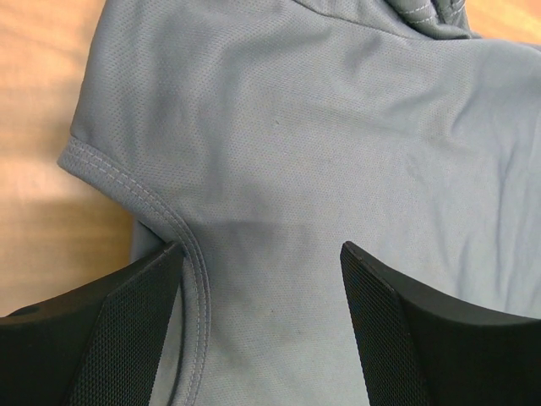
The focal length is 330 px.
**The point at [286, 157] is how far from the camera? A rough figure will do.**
About 172 millimeters from the camera.

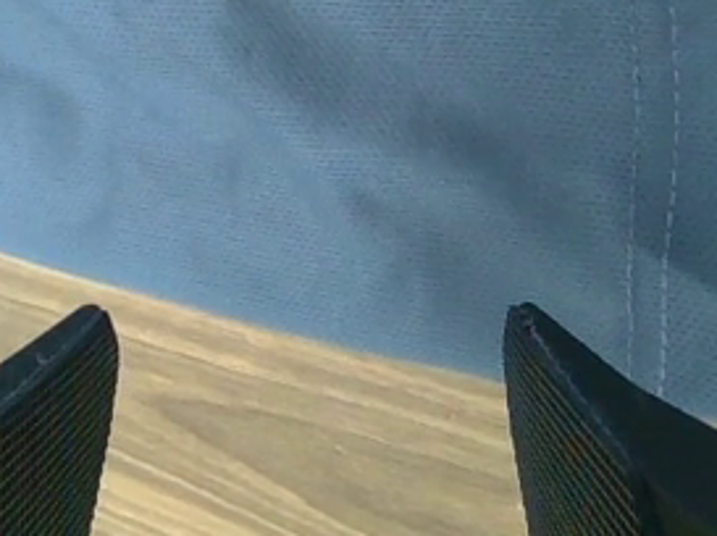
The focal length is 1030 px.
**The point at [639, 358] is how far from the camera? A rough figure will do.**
About 184 millimeters from the camera.

